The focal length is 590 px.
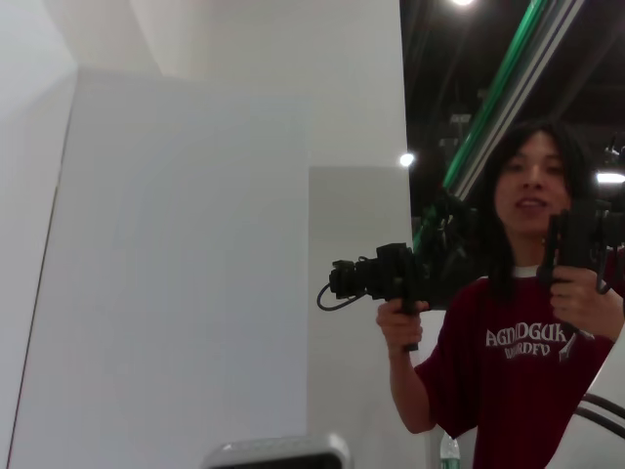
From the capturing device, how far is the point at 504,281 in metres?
1.16

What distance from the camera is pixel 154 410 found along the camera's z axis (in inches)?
32.64

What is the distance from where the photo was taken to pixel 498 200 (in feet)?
3.87

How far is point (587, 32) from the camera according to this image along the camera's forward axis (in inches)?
155.73

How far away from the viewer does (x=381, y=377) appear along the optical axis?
6.039 ft

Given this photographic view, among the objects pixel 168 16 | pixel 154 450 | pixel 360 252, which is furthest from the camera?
pixel 360 252

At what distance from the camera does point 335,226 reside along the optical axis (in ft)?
6.59

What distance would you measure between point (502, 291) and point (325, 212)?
3.104ft

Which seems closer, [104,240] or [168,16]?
[104,240]

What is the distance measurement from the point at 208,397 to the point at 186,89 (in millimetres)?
503

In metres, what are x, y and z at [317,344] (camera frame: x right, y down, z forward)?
(0.037, 0.338, 1.873)

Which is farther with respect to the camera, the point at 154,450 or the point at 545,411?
the point at 545,411

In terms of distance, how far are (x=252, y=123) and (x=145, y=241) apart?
10.28 inches

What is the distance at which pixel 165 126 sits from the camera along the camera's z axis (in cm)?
97.1

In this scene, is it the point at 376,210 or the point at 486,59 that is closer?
the point at 376,210

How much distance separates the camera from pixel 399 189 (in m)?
2.06

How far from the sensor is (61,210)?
910 mm

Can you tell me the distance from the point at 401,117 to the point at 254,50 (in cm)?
60.8

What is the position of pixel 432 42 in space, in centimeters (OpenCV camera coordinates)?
(90.0, -139.3, 428.1)

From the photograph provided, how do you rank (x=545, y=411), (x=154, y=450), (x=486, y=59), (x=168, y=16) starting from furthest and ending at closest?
(x=486, y=59) → (x=168, y=16) → (x=545, y=411) → (x=154, y=450)

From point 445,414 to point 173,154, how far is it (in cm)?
71.0

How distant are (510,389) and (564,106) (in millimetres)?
4079

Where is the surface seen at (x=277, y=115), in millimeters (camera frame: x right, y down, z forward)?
(-47, -203, 992)
